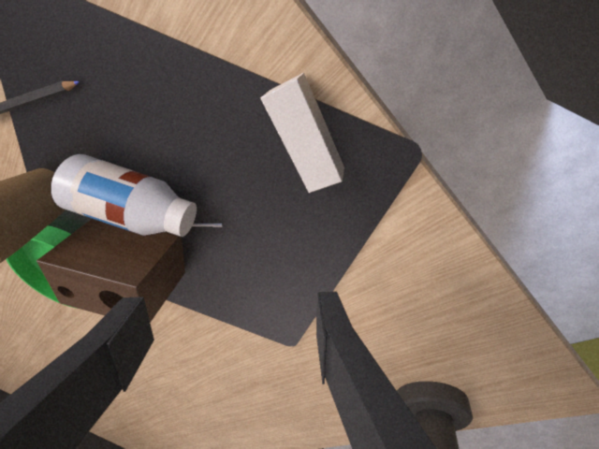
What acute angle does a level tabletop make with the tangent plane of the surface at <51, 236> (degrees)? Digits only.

89

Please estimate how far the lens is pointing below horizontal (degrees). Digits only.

53

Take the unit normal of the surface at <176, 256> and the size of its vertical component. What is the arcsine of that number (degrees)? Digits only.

0

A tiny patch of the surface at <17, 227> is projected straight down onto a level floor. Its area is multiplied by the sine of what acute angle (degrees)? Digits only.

4

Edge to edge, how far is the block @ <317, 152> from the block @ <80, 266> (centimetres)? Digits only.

15.2

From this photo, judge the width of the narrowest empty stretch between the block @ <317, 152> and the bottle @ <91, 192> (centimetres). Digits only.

9.8

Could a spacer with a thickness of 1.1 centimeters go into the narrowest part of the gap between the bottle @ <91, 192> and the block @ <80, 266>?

yes

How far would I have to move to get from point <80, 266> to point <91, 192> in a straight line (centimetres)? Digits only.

6.8

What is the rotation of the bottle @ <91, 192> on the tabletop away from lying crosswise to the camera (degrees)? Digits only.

15

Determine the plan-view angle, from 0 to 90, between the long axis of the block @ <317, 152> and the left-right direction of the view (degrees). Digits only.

64

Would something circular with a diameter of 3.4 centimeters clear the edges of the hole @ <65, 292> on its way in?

no

